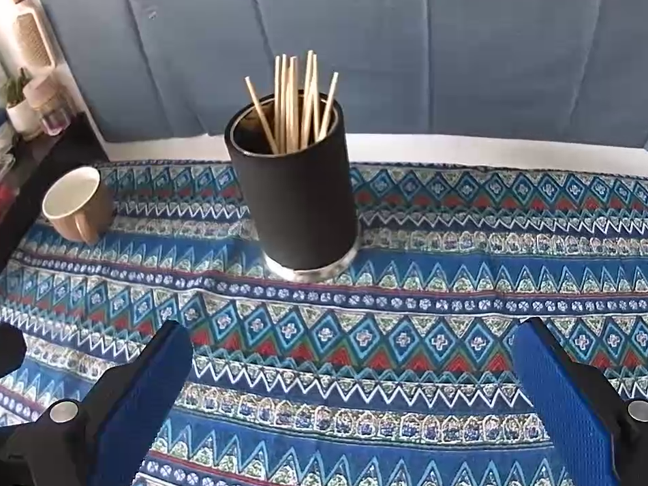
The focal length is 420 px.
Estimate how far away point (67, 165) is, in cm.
60.4
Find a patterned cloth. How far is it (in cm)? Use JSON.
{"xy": [353, 464], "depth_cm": 30.6}
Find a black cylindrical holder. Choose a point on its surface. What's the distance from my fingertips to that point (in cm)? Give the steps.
Where the fingertips would meet: pixel (351, 324), depth ≈ 12.9 cm
Black cylindrical holder: pixel (300, 202), depth ≈ 36.8 cm
Forward = object depth - fingertip depth = 36.8 - 12.9 = 23.9 cm
Right of the fingertips ≈ -4.2 cm
Down from the fingertips ≈ -4.2 cm
Total distance = √(forward² + right² + down²) = √(23.9² + (-4.2)² + (-4.2)²) = 24.6 cm
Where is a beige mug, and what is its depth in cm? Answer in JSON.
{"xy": [81, 187], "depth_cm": 50.8}
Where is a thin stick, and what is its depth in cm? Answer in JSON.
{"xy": [259, 110], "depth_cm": 39.1}
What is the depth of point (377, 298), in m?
0.418
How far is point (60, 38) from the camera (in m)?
0.524
